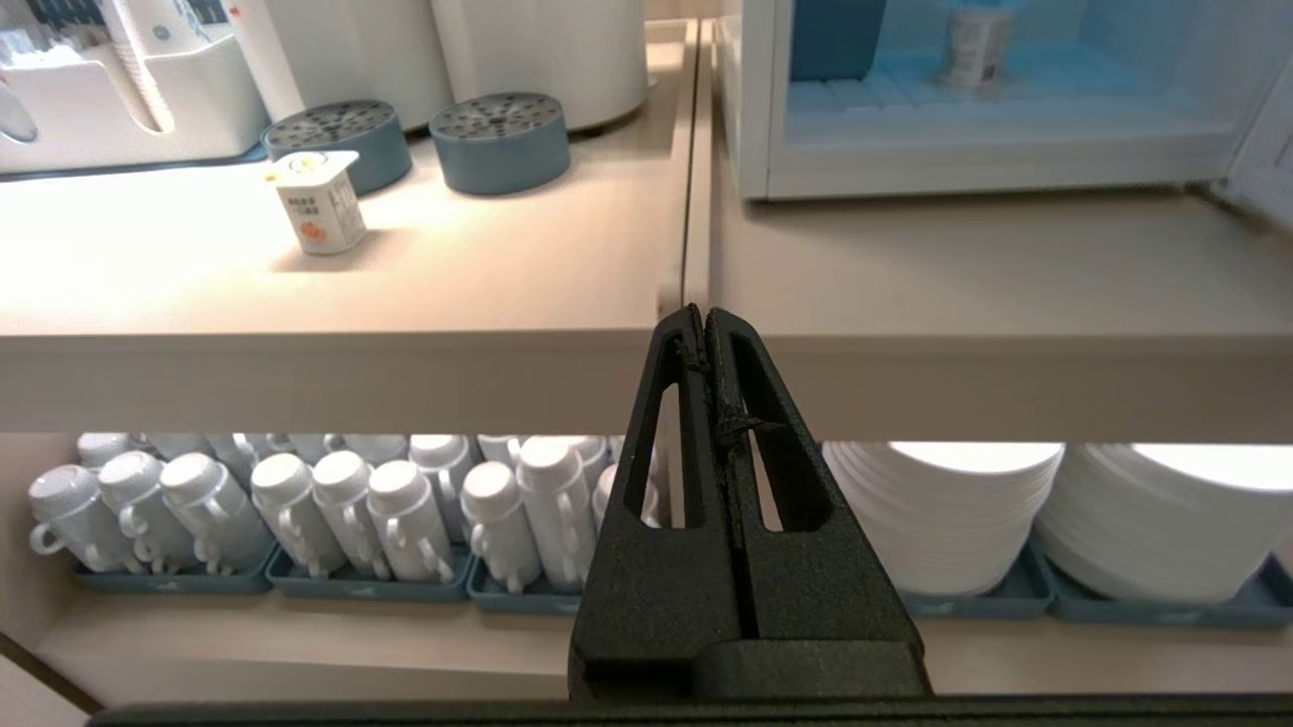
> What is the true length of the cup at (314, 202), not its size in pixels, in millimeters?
79
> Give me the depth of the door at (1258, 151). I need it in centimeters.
43
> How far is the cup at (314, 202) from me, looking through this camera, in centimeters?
48
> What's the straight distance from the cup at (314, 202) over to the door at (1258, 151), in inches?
25
